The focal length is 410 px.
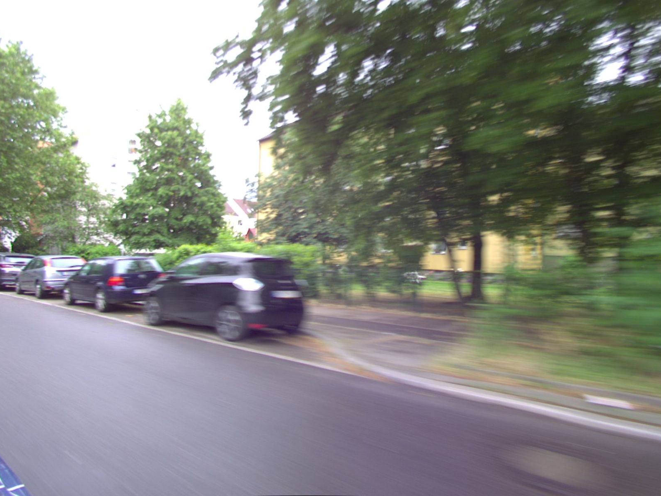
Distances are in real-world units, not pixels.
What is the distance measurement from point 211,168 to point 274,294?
88.3ft

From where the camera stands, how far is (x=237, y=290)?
688 centimetres

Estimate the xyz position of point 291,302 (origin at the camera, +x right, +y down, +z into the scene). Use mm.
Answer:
(-699, 930, 7182)

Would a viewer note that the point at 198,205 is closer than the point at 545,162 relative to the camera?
No

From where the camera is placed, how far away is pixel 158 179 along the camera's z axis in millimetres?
31088

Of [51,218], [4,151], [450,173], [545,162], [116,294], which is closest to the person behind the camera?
[545,162]

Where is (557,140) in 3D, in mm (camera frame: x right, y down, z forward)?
(4561, -2108, 8540)

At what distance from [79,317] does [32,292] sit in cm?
668

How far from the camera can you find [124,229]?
1188 inches

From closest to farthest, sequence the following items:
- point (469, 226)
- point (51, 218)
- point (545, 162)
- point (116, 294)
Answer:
point (545, 162)
point (116, 294)
point (469, 226)
point (51, 218)

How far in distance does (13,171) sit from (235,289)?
105ft

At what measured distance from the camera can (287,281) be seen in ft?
23.9

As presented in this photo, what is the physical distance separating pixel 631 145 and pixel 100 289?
529 inches

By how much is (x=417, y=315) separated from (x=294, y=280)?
221 inches

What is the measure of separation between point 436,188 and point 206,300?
792 cm

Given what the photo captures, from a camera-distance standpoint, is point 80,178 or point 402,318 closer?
point 402,318

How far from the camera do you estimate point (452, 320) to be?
36.2ft

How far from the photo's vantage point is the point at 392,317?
11.7 meters

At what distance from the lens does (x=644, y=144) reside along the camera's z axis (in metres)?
9.16

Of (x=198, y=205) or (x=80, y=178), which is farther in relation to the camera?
(x=80, y=178)

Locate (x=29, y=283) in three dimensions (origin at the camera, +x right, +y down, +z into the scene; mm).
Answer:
(-10840, 1231, 14275)

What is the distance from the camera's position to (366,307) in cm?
1338

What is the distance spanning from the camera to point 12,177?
28195mm
